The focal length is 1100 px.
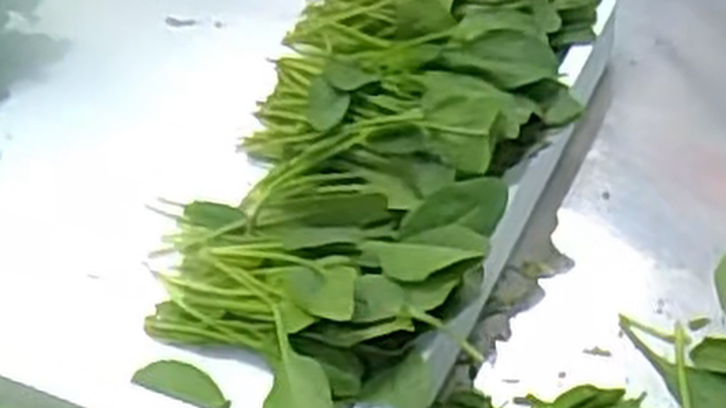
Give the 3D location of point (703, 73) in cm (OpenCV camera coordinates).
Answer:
(62.6, -24.0, 201.8)

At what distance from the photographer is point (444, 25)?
0.697 m

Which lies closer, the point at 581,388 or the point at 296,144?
the point at 581,388

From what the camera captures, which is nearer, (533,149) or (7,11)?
(533,149)

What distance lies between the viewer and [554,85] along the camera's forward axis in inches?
26.62

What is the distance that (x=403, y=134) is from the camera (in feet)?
2.149

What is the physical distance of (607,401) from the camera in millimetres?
588

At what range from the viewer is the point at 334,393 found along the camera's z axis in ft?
1.819

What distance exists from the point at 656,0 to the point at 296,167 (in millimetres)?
1300

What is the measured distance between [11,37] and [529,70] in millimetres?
415

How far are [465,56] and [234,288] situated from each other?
204 mm

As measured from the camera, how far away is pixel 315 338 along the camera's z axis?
21.64 inches

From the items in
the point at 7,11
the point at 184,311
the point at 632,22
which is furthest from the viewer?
the point at 632,22

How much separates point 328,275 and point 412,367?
0.210ft

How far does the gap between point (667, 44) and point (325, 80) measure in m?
1.368

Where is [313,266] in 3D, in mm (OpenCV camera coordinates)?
(-26, 33, 584)

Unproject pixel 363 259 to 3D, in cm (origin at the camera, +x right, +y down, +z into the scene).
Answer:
(0.1, 3.0, 59.6)

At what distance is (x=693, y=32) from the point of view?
1.921 m

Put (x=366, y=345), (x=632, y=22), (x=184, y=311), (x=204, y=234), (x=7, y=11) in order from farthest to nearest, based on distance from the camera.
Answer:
(x=632, y=22)
(x=7, y=11)
(x=204, y=234)
(x=184, y=311)
(x=366, y=345)

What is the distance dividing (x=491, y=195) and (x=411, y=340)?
105 mm

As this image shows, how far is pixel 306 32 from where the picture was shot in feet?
2.605

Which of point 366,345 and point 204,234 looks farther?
point 204,234

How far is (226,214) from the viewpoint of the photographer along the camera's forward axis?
0.674 metres
